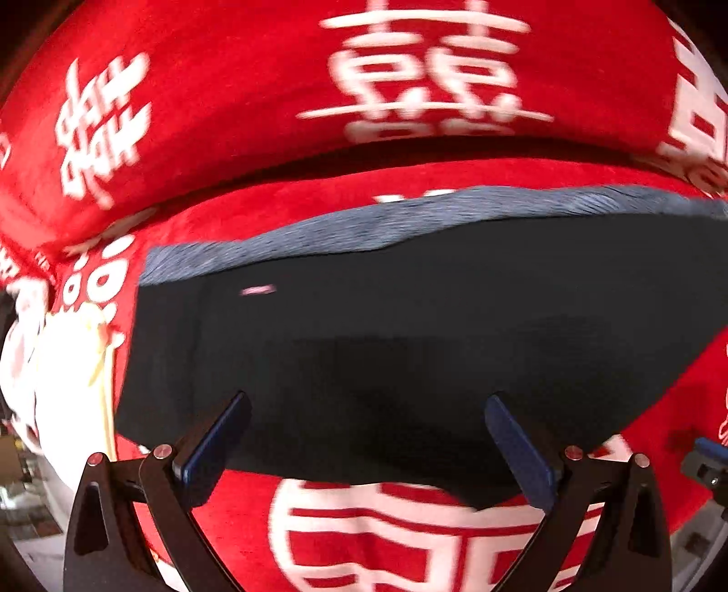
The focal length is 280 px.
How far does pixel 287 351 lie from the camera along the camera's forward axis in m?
0.174

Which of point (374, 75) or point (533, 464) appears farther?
point (374, 75)

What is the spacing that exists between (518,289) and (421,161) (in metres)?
0.140

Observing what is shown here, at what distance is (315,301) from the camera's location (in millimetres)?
182

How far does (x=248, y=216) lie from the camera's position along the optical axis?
0.248 m

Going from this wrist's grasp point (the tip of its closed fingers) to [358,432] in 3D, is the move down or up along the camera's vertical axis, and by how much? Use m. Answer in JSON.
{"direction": "down", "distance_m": 0.036}

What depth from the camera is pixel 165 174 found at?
0.636 ft

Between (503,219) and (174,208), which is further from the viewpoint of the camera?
(174,208)

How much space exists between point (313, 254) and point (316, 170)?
0.100 m

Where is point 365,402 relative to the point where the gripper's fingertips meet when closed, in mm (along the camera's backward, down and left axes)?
(-27, 19, -1)

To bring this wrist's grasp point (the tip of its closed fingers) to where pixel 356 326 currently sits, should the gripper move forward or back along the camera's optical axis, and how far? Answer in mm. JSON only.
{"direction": "forward", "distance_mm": 42}

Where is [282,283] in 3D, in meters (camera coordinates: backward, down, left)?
(-0.191, -0.019, 0.058)

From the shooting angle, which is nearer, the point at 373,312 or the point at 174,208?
the point at 373,312

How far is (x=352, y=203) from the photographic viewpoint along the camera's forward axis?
0.228 meters

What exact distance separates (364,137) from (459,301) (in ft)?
0.502

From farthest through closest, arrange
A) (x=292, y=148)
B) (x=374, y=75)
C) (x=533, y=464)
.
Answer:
(x=292, y=148) > (x=374, y=75) > (x=533, y=464)

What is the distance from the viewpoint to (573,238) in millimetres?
165

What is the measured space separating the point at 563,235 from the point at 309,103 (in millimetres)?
216

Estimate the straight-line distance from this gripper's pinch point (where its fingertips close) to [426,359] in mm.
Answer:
48

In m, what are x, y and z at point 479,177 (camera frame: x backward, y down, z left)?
(-0.209, -0.114, -0.099)

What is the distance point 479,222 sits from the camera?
183 mm

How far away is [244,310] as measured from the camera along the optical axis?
18.9 centimetres

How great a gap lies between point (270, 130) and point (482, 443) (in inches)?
10.58

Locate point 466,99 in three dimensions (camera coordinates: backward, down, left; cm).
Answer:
(-16.0, -16.0, -7.7)

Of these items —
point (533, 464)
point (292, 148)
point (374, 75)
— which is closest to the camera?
point (533, 464)

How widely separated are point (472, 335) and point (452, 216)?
0.282 feet

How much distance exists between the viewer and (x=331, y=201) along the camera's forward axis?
0.762 feet
